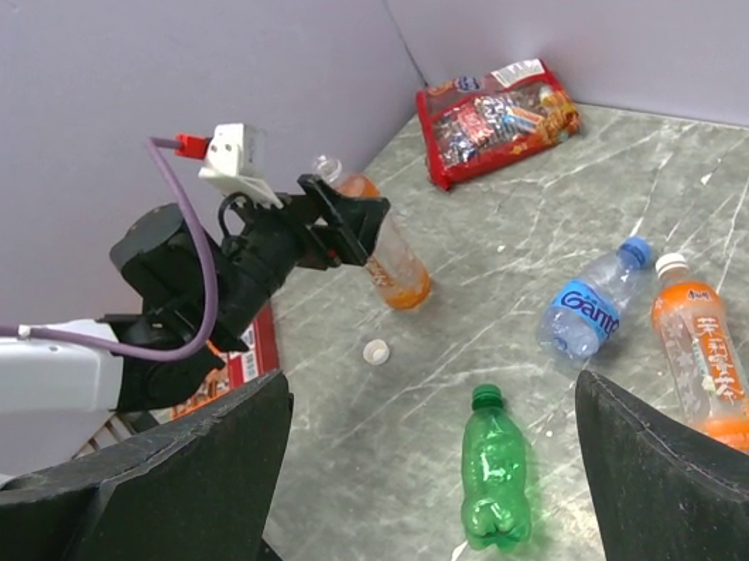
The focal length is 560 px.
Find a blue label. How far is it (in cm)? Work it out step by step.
Position in the image: (578, 298)
Opposite edges: (562, 288), (614, 330)
Size in pixels = √((614 - 562)² + (330 - 288)²) = 67 px
Real size ≈ 6.4 cm
Distance from the camera = focal length · real size / size in pixels = 560 · 6.4 / 67 = 53.5 cm
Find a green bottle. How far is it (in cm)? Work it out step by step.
Position in the image: (493, 452)
Opposite edges: (462, 467), (526, 467)
Size in pixels = 526 - 462 = 64 px
Real size ≈ 5.7 cm
Distance from the camera = focal length · real size / size in pixels = 560 · 5.7 / 64 = 49.9 cm
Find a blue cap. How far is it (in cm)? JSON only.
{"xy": [635, 245], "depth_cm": 59.2}
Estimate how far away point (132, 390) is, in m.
0.436
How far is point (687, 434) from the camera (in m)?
0.097
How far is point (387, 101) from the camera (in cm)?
94.2
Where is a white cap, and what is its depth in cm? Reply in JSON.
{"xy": [667, 262], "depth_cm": 54.8}
